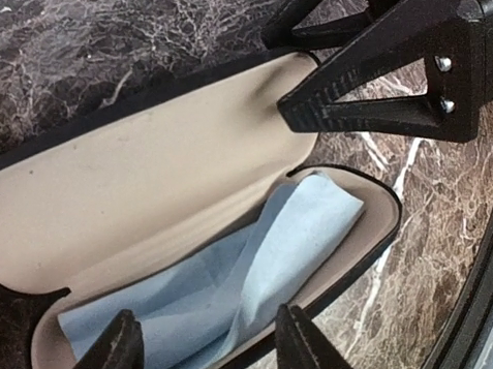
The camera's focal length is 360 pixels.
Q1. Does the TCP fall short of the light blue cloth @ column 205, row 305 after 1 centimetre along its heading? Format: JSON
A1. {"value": true}

